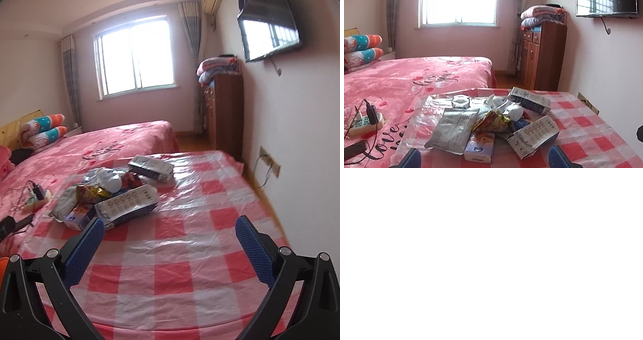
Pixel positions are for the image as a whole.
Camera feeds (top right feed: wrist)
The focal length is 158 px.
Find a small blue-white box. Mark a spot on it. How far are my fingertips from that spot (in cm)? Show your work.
Where the fingertips would meet: pixel (484, 145), depth ≈ 13.1 cm
Small blue-white box: pixel (480, 148), depth ≈ 29.9 cm
Forward = object depth - fingertip depth = 29.9 - 13.1 = 16.8 cm
Right of the fingertips ≈ -0.7 cm
Down from the fingertips ≈ 5.1 cm
Distance = √(forward² + right² + down²) = √(16.8² + (-0.7)² + 5.1²) = 17.6 cm
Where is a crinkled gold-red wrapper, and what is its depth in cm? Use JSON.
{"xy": [493, 120], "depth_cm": 33.4}
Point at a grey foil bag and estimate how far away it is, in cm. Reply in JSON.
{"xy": [451, 130], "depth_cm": 33.7}
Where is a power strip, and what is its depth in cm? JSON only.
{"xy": [365, 122], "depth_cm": 51.4}
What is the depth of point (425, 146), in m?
0.32
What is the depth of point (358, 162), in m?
0.35
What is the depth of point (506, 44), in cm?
256.4
